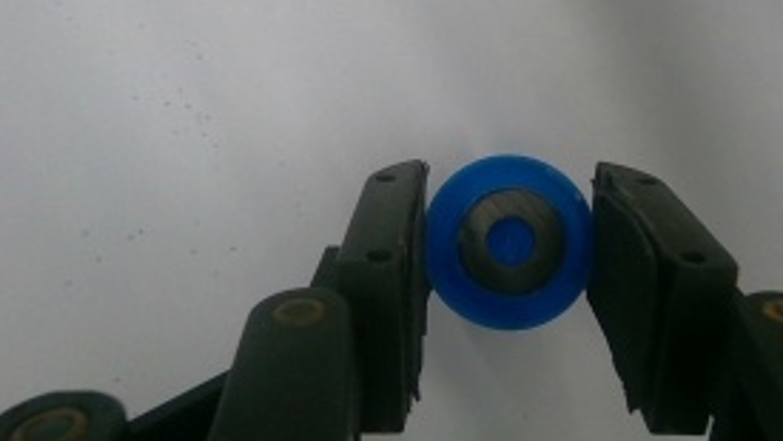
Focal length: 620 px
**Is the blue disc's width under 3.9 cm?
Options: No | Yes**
Yes

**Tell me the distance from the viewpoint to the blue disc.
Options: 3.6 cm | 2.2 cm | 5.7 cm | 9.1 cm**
9.1 cm

